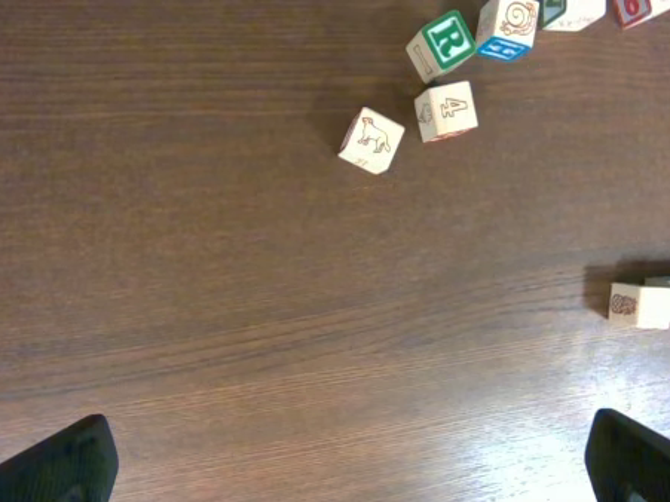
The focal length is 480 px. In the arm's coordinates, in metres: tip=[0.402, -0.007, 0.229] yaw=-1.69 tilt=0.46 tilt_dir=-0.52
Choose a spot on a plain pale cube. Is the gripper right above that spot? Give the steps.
Plain pale cube: pixel (375, 134)
Going straight down, the gripper lands at: (286, 303)
Offset right in the picture ≈ 0.052 m
Offset up in the picture ≈ 0.110 m
Picture right, in the arm's axes = (cos(yaw), sin(yaw)) = (cos(-1.69), sin(-1.69)) = (-0.119, -0.993)
Picture up, in the arm's axes = (-sin(yaw), cos(yaw)) = (0.993, -0.119)
Move = offset right · picture right + offset up · picture up = 0.052 · (-0.119, -0.993) + 0.110 · (0.993, -0.119) = (0.103, -0.065) m
Target = tip + move = (0.402, -0.007) + (0.103, -0.065) = (0.505, -0.072) m
Length of the move = √(0.103² + (-0.065)²) = 0.122 m
Lined up (within 0.02 m)? 0.122 ≥ 0.02, so no
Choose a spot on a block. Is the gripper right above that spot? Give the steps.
Block: pixel (444, 104)
Going straight down, the gripper lands at: (286, 303)
Offset right in the picture ≈ 0.099 m
Offset up in the picture ≈ 0.132 m
Picture right, in the arm's axes = (cos(yaw), sin(yaw)) = (cos(-1.69), sin(-1.69)) = (-0.119, -0.993)
Picture up, in the arm's axes = (-sin(yaw), cos(yaw)) = (0.993, -0.119)
Move = offset right · picture right + offset up · picture up = 0.099 · (-0.119, -0.993) + 0.132 · (0.993, -0.119) = (0.119, -0.114) m
Target = tip + move = (0.402, -0.007) + (0.119, -0.114) = (0.521, -0.121) m
Length of the move = √(0.119² + (-0.114)²) = 0.165 m
Lined up (within 0.02 m)? 0.165 ≥ 0.02, so no
